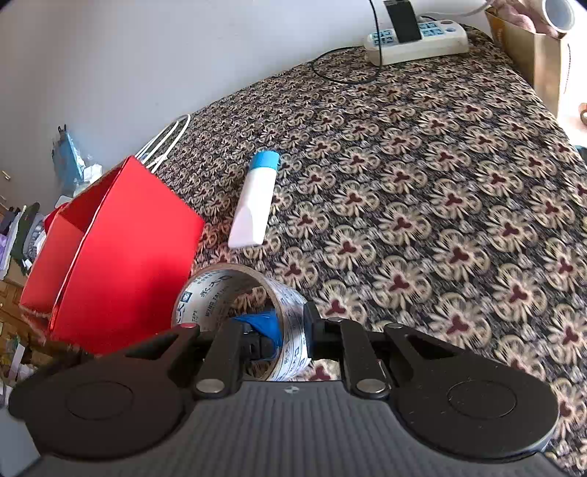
I'd like the distance from the camera to the blue cap located at (265, 160). In centimetres, please. Answer: Approx. 29.7 centimeters
I'd like the distance from the camera to the white power strip located at (420, 44). In centimetres, please. Answer: Approx. 28.5 centimeters
I'd like the distance from the camera to the red paper bag located at (110, 250). In centimetres, please. Answer: Approx. 20.3 centimeters
